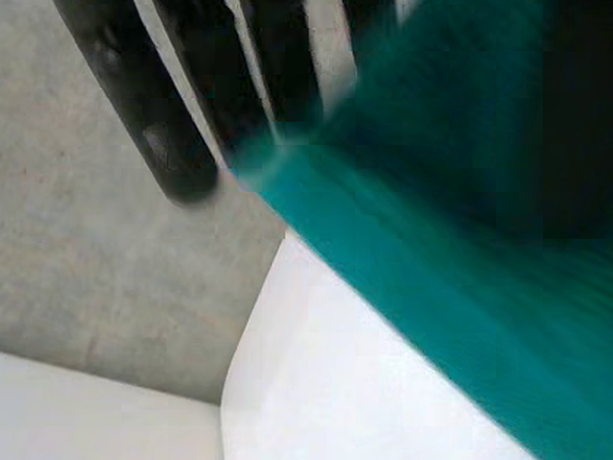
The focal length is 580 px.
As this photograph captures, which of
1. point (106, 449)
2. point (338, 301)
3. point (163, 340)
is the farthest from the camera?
point (163, 340)

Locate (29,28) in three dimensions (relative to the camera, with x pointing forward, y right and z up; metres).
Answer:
(0.500, -0.232, 0.170)

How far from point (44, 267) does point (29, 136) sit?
12.2 centimetres

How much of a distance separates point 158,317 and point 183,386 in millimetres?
83

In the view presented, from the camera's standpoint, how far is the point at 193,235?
1.890 ft

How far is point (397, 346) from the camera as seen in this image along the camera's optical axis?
0.294m

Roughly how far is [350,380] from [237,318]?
294 millimetres

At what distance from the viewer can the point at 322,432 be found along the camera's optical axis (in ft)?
1.137

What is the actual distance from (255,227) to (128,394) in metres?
0.203

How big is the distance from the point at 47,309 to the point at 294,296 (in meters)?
0.254

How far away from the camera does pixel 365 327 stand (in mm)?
337

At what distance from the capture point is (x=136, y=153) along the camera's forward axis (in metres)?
0.545

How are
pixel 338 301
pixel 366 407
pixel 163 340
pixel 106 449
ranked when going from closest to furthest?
1. pixel 366 407
2. pixel 338 301
3. pixel 106 449
4. pixel 163 340

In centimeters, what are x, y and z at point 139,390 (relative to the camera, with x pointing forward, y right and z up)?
(58.6, -16.4, -15.9)

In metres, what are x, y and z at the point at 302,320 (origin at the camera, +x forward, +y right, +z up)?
(0.447, -0.003, -0.069)

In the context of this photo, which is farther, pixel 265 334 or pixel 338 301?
pixel 265 334

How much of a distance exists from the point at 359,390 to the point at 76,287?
1.168ft

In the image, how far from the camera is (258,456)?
44.0 cm

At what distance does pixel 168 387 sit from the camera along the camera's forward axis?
0.617m

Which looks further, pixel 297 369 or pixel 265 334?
pixel 265 334

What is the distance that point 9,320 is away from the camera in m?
0.567

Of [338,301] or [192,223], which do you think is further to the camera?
[192,223]

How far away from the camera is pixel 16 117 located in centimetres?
51.8
